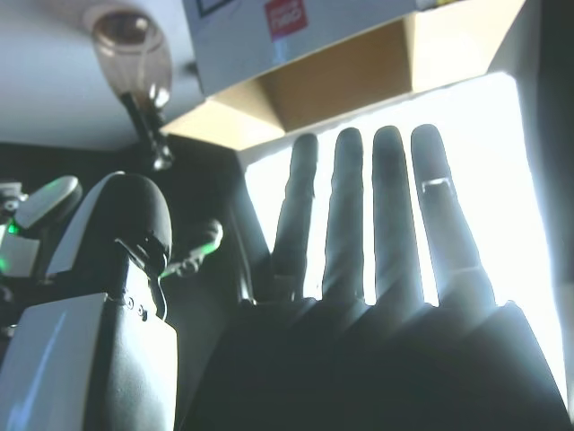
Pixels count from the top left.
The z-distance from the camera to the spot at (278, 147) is 68.6 cm.
